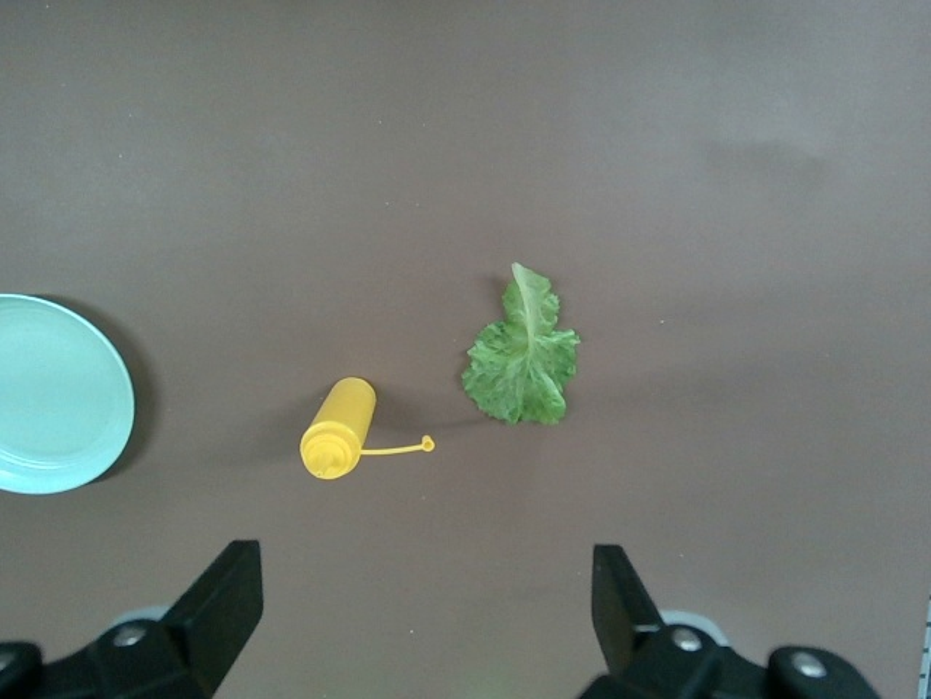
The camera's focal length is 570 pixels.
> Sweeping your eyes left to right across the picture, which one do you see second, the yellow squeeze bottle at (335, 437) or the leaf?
the leaf
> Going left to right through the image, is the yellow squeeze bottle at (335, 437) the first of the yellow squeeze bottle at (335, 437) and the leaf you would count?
yes
